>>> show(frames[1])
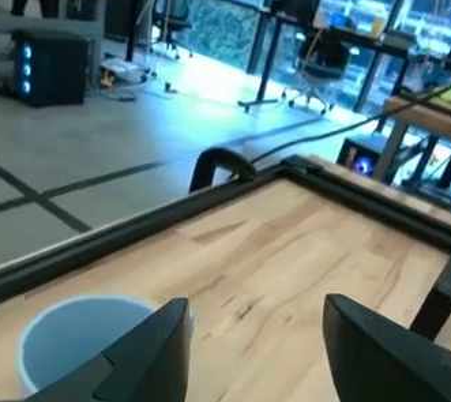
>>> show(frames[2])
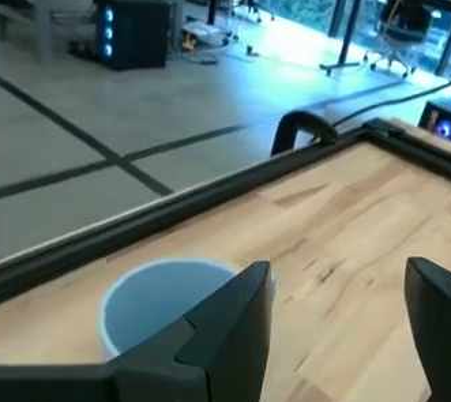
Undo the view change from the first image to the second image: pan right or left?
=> right
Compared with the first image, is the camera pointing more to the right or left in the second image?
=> left
